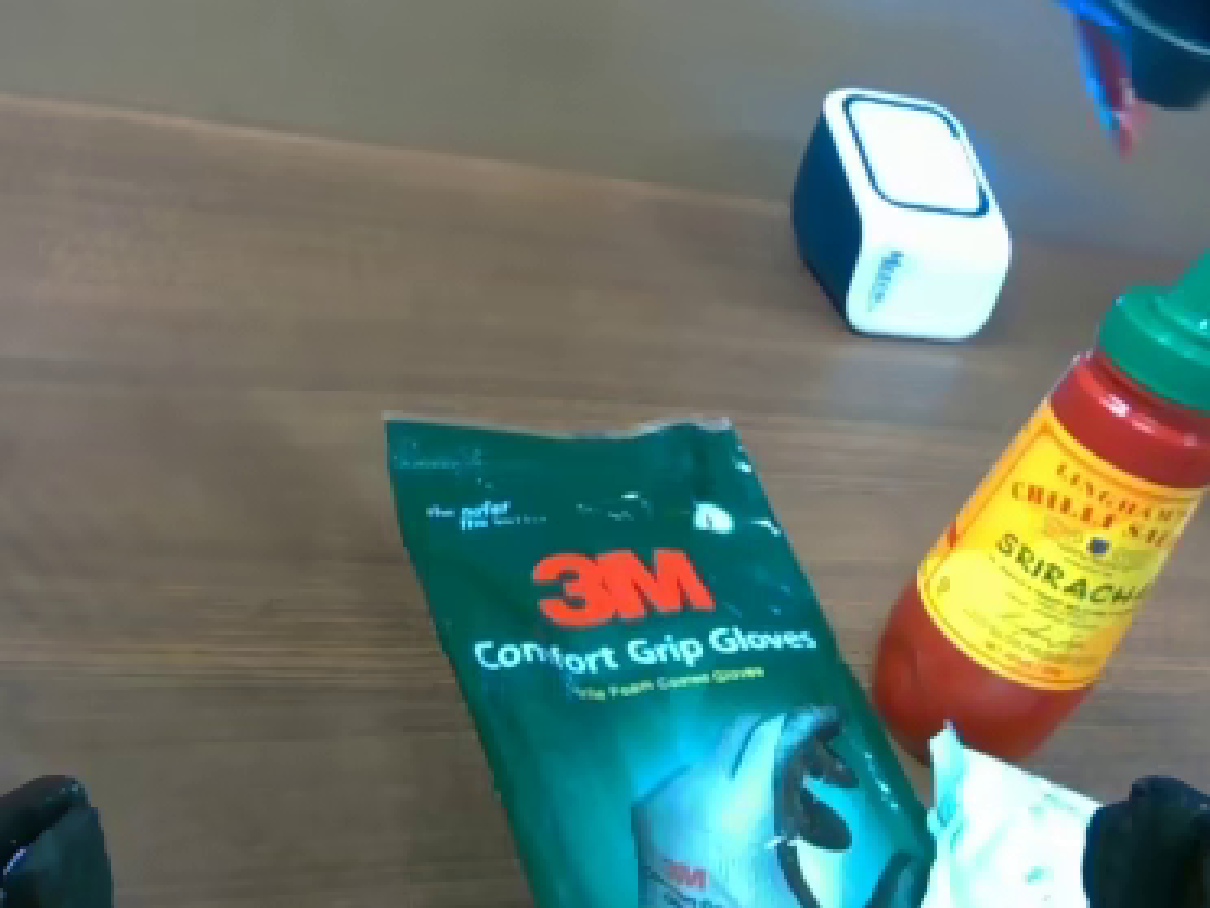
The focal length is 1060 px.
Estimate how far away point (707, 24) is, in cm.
59.0
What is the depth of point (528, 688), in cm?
29.3
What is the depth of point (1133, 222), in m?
0.731
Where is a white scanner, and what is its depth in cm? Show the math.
Location: (902, 213)
Edge pixels: (791, 207), (1001, 223)
Apparent size = sqrt((1001 - 791)^2 + (223 - 207)^2) = 211 px
Actual size: about 11.5 cm
Distance from the camera = focal length * actual size / apparent size = 1060 * 11.5 / 211 = 57.8 cm
